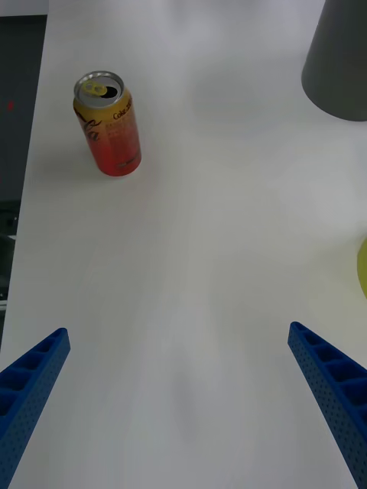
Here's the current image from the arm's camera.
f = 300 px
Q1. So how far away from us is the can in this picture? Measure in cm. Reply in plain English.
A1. The camera sees the can at a depth of 33 cm.

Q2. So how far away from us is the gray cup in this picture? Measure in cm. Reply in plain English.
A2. The camera sees the gray cup at a depth of 41 cm.

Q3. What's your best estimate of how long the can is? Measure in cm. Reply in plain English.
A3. The estimated length of the can is 13 cm.

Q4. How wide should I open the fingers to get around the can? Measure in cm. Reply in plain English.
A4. Measured across, the can comes to 6 cm.

